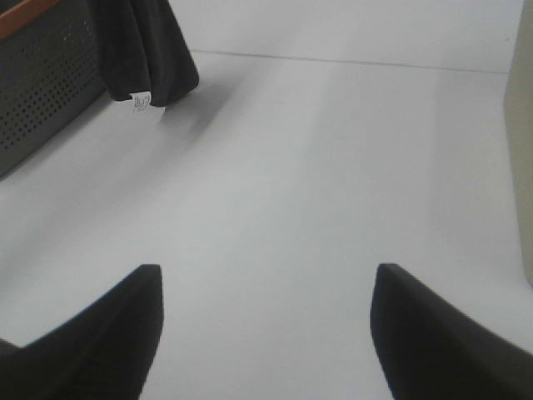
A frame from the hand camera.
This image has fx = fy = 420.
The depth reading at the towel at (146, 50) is 499 mm.
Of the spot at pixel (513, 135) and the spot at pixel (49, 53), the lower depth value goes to the spot at pixel (513, 135).
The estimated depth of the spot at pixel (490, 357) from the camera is 73 mm.
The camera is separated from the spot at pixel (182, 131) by 586 mm.
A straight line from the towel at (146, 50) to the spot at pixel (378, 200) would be 322 mm long.
